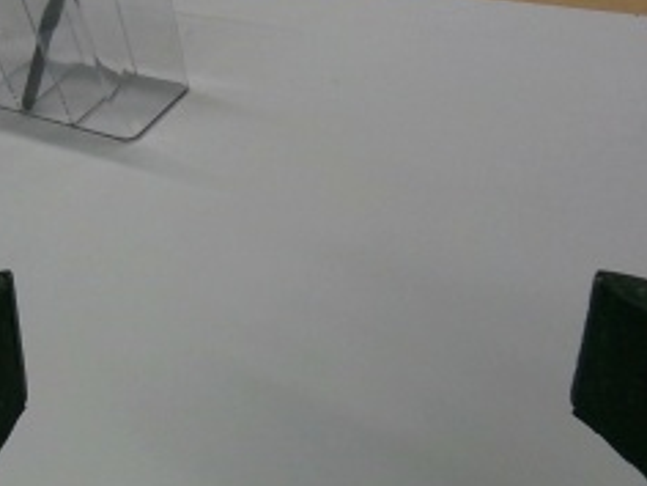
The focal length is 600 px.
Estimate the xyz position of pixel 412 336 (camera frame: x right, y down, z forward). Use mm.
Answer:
(31, 33, 218)

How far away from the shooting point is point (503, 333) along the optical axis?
8.62 inches

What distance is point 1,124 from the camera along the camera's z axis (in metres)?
0.326

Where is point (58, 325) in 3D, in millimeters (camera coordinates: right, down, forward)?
(-105, 33, 225)

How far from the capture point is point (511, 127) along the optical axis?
0.990 feet

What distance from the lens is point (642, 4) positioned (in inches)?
16.53

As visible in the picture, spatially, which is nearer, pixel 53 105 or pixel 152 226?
pixel 152 226

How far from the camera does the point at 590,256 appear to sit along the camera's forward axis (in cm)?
24.3

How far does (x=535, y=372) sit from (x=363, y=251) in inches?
3.08

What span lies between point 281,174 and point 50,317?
0.123m

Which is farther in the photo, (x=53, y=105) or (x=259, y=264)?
(x=53, y=105)

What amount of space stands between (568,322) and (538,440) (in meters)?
0.049

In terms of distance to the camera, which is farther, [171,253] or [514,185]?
[514,185]

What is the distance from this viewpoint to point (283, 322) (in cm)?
22.4

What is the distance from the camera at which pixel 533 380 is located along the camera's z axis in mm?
206

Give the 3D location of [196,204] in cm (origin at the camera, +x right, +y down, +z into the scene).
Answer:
(-5.9, -1.8, 27.1)

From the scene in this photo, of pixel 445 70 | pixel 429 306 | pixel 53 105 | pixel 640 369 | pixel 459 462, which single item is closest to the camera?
pixel 640 369

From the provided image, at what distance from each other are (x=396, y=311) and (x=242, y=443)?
75 mm

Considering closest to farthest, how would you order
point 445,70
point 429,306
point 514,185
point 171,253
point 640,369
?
point 640,369
point 429,306
point 171,253
point 514,185
point 445,70

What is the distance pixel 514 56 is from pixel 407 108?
0.248 ft

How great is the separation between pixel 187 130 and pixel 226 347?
0.142m

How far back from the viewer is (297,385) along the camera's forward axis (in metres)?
0.205

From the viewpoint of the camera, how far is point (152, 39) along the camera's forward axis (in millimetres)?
296
